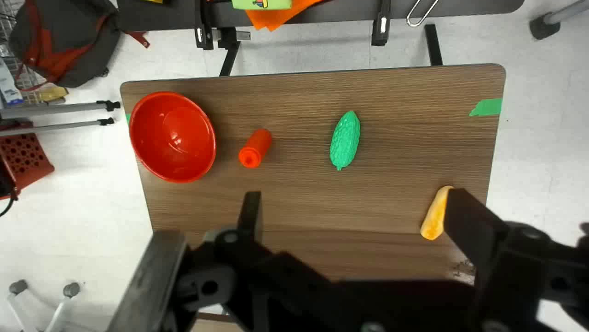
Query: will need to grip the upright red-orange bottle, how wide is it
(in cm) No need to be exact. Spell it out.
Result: Four centimetres.
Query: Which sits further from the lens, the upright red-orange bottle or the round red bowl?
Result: The round red bowl.
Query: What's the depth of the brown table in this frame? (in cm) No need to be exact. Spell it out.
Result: Fifty-two centimetres.
